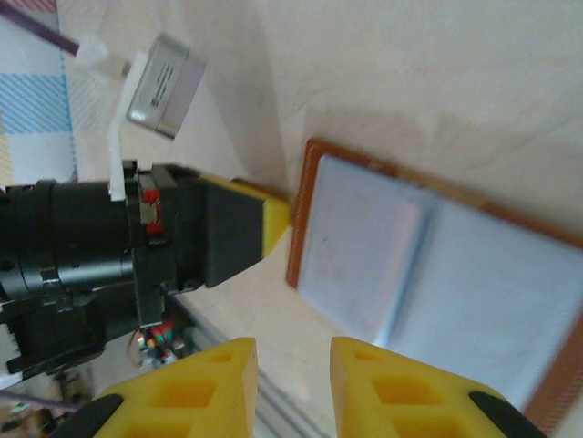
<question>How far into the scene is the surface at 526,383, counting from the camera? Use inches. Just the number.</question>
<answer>5.8</answer>
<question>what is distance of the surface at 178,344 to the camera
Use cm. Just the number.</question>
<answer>40.6</answer>
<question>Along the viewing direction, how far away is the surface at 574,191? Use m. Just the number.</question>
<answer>0.130</answer>
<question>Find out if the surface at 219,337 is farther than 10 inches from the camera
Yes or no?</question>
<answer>yes</answer>
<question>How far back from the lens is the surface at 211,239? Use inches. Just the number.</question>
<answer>7.5</answer>
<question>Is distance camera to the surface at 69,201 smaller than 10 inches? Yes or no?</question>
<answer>yes</answer>
